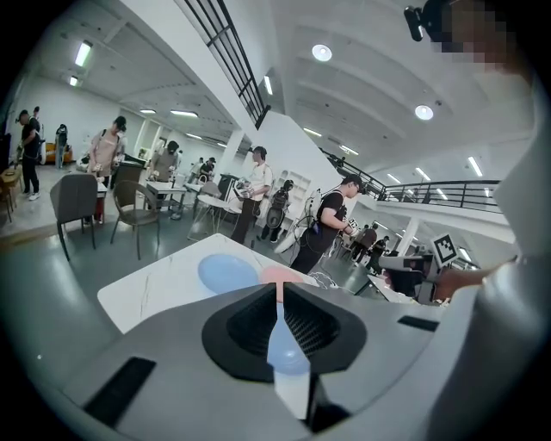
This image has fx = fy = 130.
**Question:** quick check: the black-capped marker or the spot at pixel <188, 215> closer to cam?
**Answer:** can't see any black-capped marker

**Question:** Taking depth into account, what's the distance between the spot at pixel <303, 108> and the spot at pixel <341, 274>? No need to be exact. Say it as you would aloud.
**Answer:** seven hundred sixty-four centimetres

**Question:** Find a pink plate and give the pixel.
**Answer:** <280, 274>

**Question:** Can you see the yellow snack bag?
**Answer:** no

